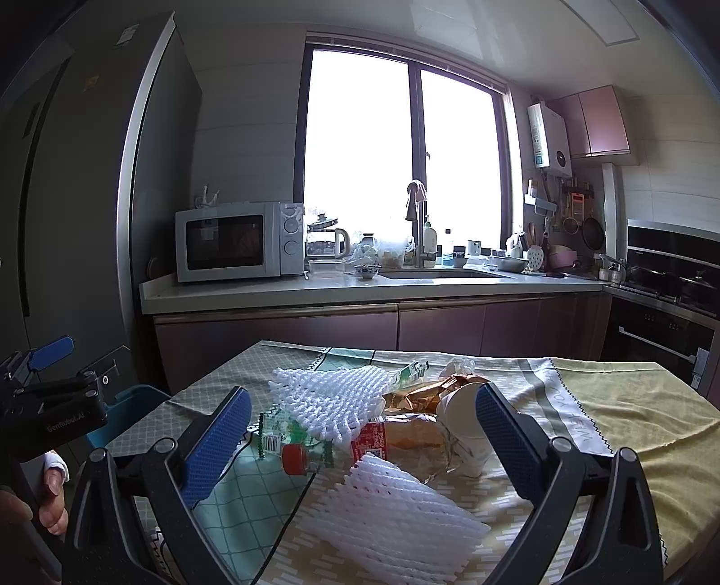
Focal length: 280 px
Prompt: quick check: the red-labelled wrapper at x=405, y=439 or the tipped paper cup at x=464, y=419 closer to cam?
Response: tipped paper cup

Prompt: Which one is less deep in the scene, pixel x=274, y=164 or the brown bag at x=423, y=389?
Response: brown bag at x=423, y=389

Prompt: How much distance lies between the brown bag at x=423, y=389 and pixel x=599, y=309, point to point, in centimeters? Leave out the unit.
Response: 159.5

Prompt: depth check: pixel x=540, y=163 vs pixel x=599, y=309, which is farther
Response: pixel x=540, y=163

